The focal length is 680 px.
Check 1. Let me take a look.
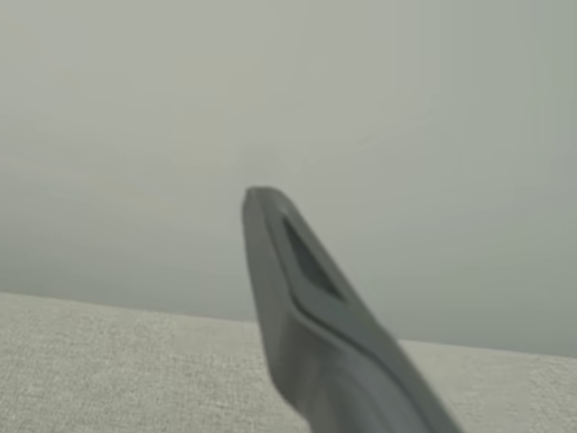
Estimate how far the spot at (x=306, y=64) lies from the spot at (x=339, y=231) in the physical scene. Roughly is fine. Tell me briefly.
Close to 14 cm.
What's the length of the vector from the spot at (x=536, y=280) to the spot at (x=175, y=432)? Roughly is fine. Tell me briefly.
Roughly 38 cm.
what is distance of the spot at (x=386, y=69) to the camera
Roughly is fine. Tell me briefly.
About 54 cm.
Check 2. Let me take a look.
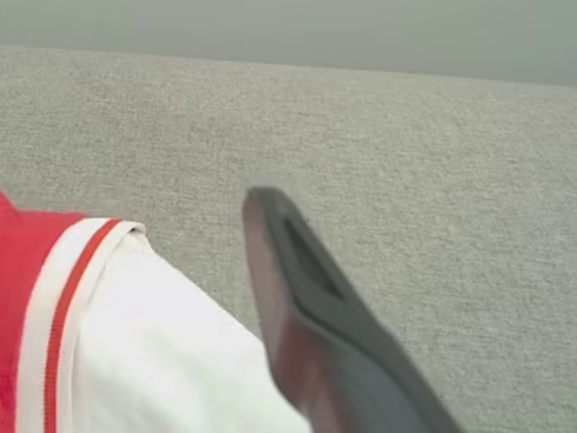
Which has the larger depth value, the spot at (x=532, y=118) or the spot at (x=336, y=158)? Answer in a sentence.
The spot at (x=532, y=118) lies farther out.
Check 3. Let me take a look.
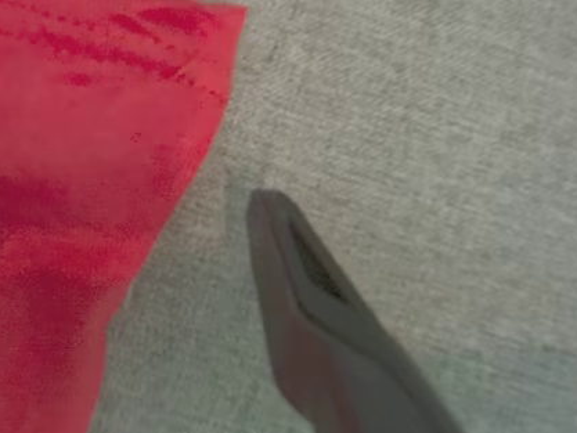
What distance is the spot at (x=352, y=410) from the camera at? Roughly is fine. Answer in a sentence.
The camera is 8 cm from the spot at (x=352, y=410).
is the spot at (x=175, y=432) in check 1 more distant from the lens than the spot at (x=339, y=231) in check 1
No
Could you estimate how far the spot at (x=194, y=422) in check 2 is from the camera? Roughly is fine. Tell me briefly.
18 cm, roughly.
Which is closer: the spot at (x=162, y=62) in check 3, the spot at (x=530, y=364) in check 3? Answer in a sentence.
That's the spot at (x=162, y=62) in check 3.
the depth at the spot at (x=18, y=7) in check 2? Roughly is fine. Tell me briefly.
Maybe 57 cm.
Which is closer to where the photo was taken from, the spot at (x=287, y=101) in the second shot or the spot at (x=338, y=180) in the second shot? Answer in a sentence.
Pretty sure it's the spot at (x=338, y=180) in the second shot.
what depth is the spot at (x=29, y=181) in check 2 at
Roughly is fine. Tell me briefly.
About 27 cm.
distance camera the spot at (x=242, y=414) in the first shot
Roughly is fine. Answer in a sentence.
The spot at (x=242, y=414) in the first shot sits about 35 cm away.
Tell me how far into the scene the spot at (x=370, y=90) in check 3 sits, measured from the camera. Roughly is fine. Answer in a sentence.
That's 14 cm.
